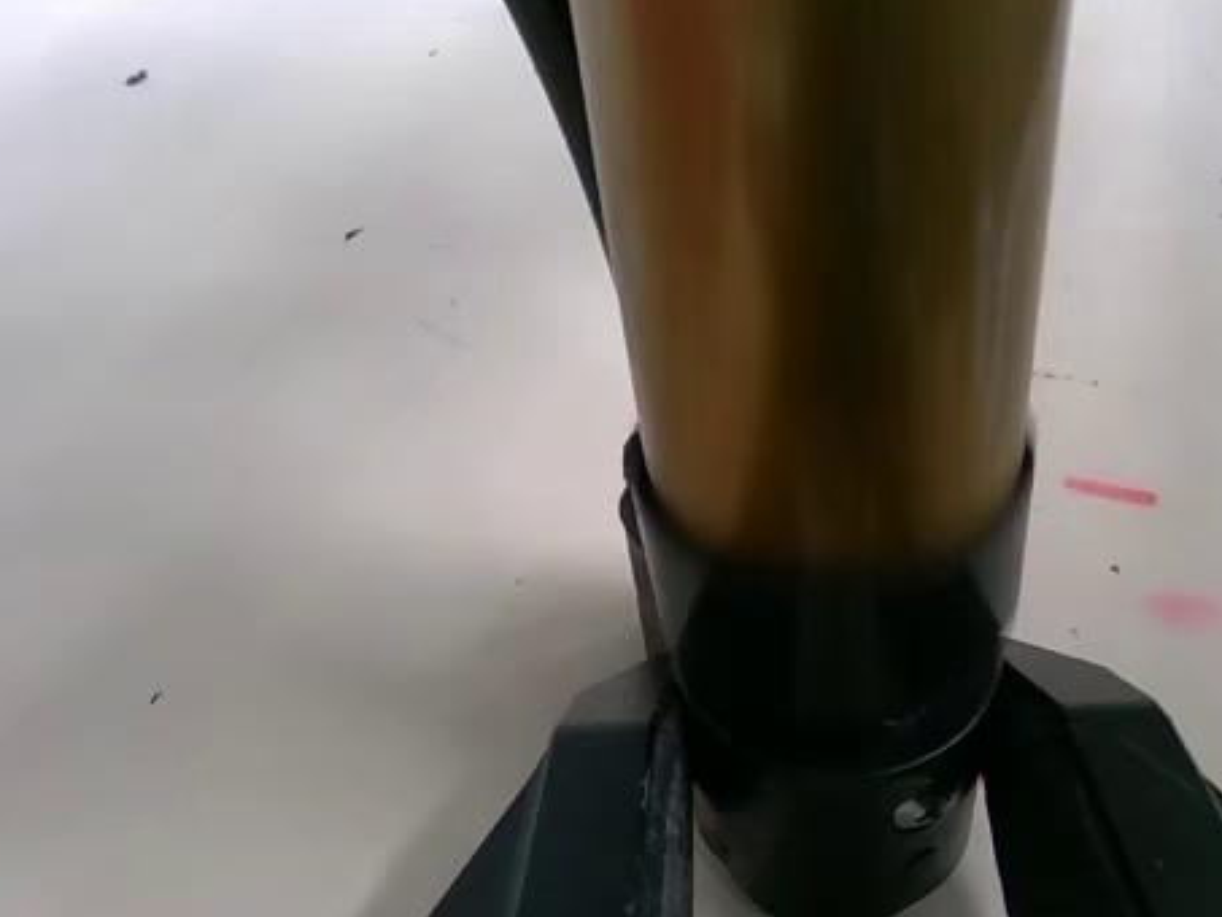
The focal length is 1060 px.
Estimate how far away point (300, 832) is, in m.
0.104
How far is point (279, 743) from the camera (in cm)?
11.0
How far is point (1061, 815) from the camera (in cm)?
7.2
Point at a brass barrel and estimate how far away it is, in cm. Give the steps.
Location: (848, 424)
Edge pixels: (611, 246), (1042, 246)
Apparent span = 1042 - 611 = 431 px
True span ≈ 2.4 cm
Depth = focal length × true span / apparent span = 1060 × 2.4 / 431 = 5.9 cm
